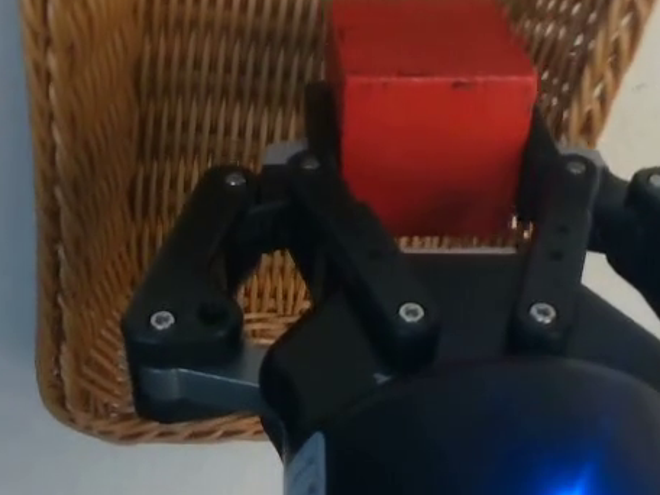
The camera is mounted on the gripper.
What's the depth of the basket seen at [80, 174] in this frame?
Estimated at 0.295 m.
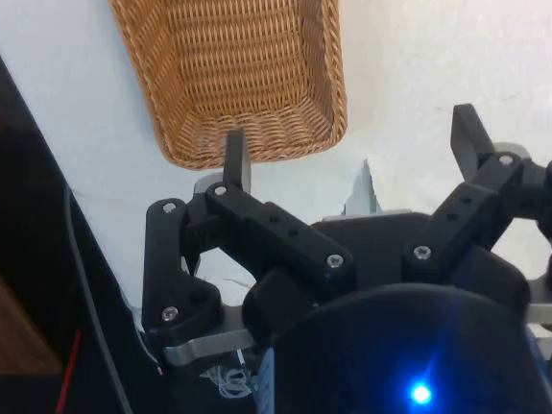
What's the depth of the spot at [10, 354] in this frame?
Estimated at 1.707 m.
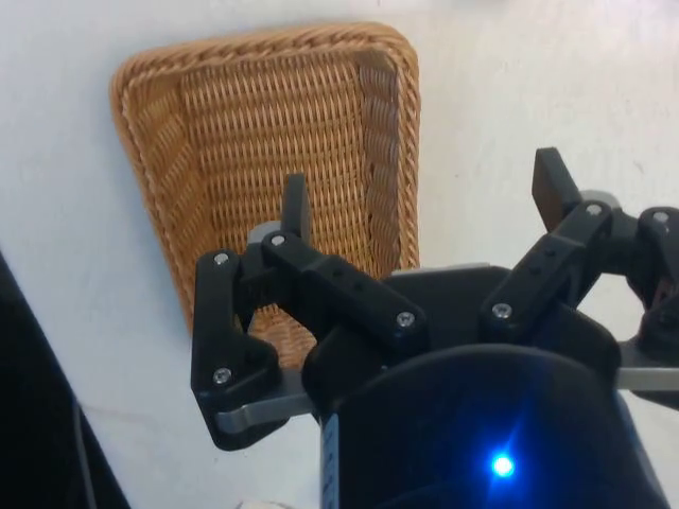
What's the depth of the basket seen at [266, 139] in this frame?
Estimated at 0.477 m.
